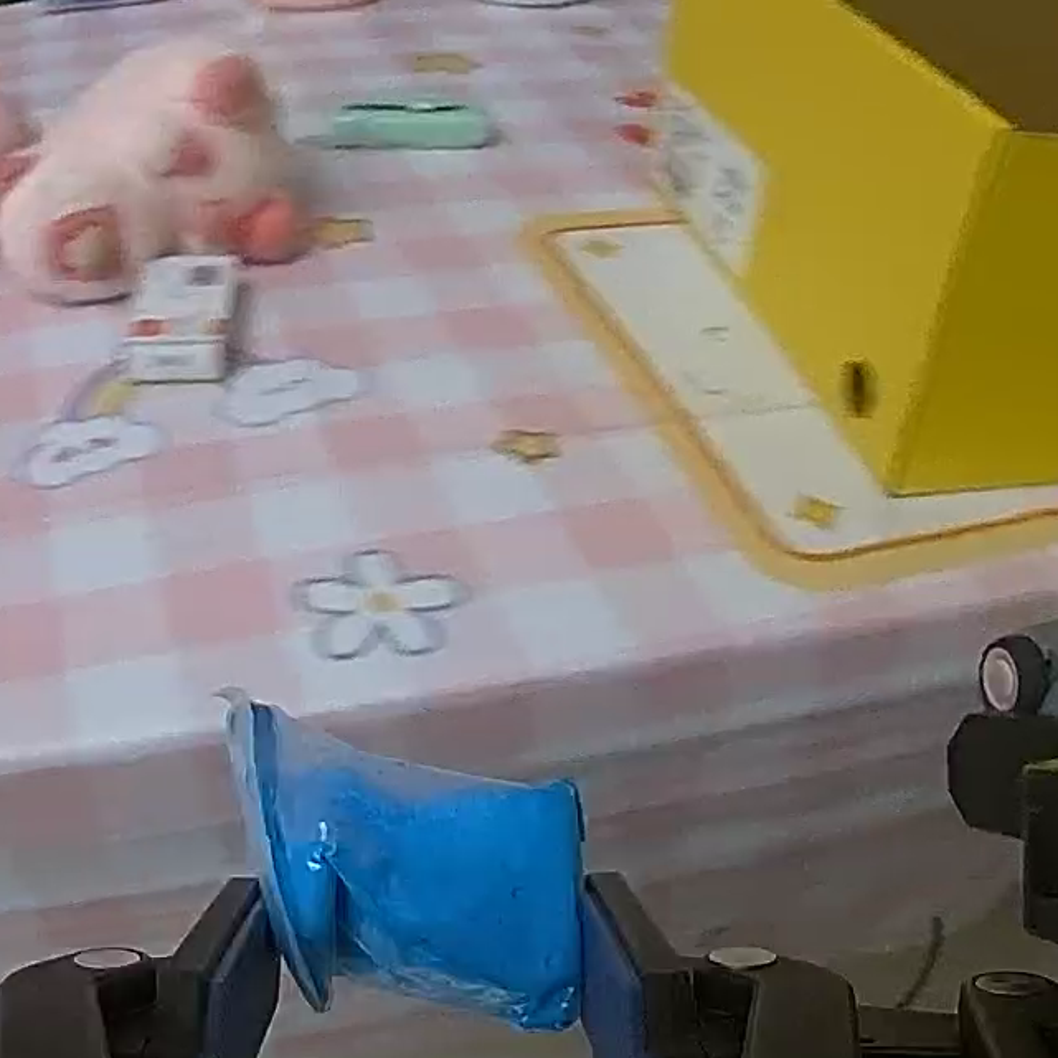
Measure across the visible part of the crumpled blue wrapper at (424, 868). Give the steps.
True size ≈ 3.9 cm
Edge pixels: (248, 848), (582, 886)
Apparent size = √((582 − 248)² + (886 − 848)²) = 336 px
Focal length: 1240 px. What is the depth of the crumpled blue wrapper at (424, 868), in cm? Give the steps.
Depth = focal length × true size / apparent size = 1240 × 3.9 / 336 = 14.4 cm
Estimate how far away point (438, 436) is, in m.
0.36
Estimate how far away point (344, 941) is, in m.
0.14
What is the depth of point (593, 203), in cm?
47.7
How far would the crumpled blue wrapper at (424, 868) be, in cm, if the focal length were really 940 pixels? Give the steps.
Depth = focal length × true size / apparent size = 940 × 3.9 / 336 = 10.9 cm
